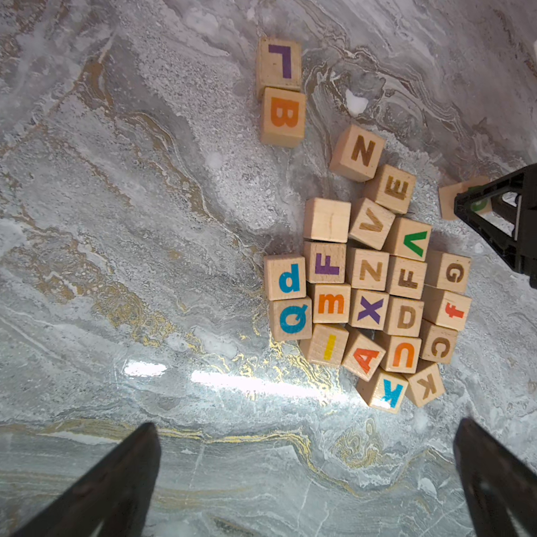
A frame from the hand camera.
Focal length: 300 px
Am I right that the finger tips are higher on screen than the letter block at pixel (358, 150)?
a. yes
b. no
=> b. no
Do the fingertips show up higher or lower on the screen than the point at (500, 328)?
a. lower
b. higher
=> a. lower
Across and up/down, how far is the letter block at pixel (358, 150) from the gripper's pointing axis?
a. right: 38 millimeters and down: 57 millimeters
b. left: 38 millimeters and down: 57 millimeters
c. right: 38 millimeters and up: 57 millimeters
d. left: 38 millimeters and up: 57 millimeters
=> c. right: 38 millimeters and up: 57 millimeters
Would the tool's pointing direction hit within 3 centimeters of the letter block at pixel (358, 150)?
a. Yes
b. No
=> b. No
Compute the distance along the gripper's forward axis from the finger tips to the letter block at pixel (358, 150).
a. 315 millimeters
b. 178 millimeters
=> b. 178 millimeters
